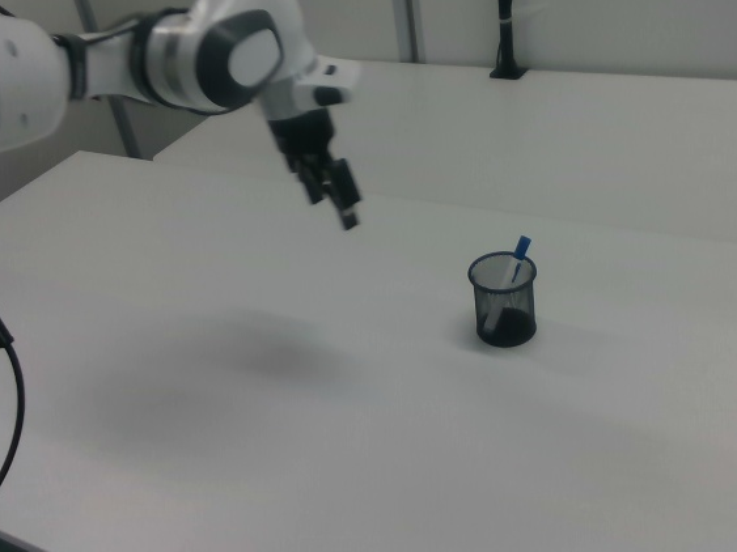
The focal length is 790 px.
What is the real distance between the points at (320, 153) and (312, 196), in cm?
12.7
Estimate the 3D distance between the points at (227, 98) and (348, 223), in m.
0.246
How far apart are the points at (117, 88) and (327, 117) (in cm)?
23.9
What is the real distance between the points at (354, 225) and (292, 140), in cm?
13.6
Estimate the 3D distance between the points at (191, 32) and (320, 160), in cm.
22.8
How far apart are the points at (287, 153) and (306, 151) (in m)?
0.025
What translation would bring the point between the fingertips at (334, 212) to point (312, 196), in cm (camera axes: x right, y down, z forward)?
-3.1, -2.2, 2.4
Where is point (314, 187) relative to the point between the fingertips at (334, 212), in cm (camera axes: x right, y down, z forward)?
-2.8, -3.4, 2.0
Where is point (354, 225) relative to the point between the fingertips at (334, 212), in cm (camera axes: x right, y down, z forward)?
2.8, 1.8, -4.4
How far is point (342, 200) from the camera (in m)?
0.943
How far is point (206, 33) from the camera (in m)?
0.773
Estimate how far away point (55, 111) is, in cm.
64.2
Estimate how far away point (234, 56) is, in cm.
78.4
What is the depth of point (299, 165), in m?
0.988
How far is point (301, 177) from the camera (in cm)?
103.1
